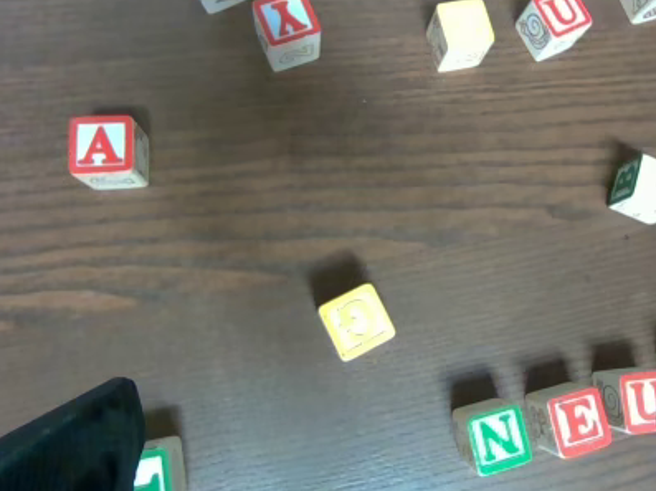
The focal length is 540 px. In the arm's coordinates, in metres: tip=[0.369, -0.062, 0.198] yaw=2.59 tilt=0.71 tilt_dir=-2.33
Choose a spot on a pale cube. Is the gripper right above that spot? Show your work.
Pale cube: at (651, 181)
Going straight down, the gripper lands at: (326, 370)
Error right in the image ≈ 0.183 m
Error up in the image ≈ 0.109 m
Image right, in the arm's axes = (cos(yaw), sin(yaw)) = (cos(2.59), sin(2.59)) = (-0.852, 0.524)
Image up, in the arm's axes = (-sin(yaw), cos(yaw)) = (-0.524, -0.852)
Move = error right · image right + error up · image up = 0.183 · (-0.852, 0.524) + 0.109 · (-0.524, -0.852) = (-0.213, 0.003) m
New position = tip + move = (0.369, -0.062) + (-0.213, 0.003) = (0.156, -0.059) m
Distance to move = √((-0.213)² + 0.003²) = 0.213 m
Lined up (within 0.02 m)? 0.213 ≥ 0.02, so no
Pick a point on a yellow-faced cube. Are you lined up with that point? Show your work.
Yellow-faced cube: at (357, 324)
Going straight down, the gripper lands at: (326, 370)
Error right in the image ≈ 0.013 m
Error up in the image ≈ 0.023 m
Image right, in the arm's axes = (cos(yaw), sin(yaw)) = (cos(2.59), sin(2.59)) = (-0.852, 0.524)
Image up, in the arm's axes = (-sin(yaw), cos(yaw)) = (-0.524, -0.852)
Move = error right · image right + error up · image up = 0.013 · (-0.852, 0.524) + 0.023 · (-0.524, -0.852) = (-0.023, -0.013) m
New position = tip + move = (0.369, -0.062) + (-0.023, -0.013) = (0.346, -0.075) m
Distance to move = √((-0.023)² + (-0.013)²) = 0.026 m
Lined up (within 0.02 m)? 0.026 ≥ 0.02, so no
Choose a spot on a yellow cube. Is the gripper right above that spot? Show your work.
Yellow cube: at (461, 37)
Going straight down, the gripper lands at: (326, 370)
Error right in the image ≈ 0.067 m
Error up in the image ≈ 0.188 m
Image right, in the arm's axes = (cos(yaw), sin(yaw)) = (cos(2.59), sin(2.59)) = (-0.852, 0.524)
Image up, in the arm's axes = (-sin(yaw), cos(yaw)) = (-0.524, -0.852)
Move = error right · image right + error up · image up = 0.067 · (-0.852, 0.524) + 0.188 · (-0.524, -0.852) = (-0.156, -0.125) m
New position = tip + move = (0.369, -0.062) + (-0.156, -0.125) = (0.213, -0.187) m
Distance to move = √((-0.156)² + (-0.125)²) = 0.200 m
Lined up (within 0.02 m)? 0.200 ≥ 0.02, so no
